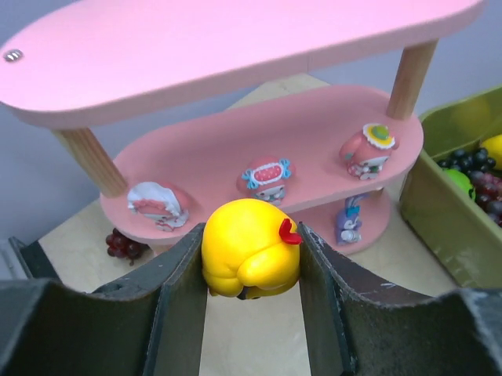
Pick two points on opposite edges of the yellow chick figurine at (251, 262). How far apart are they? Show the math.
Actual size ≈ 3.5 cm
Edges: (251, 198), (251, 298)
Size in pixels = 298 - 198 = 100 px
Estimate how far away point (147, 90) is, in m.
0.186
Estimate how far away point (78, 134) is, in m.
0.285
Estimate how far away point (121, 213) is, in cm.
34.1
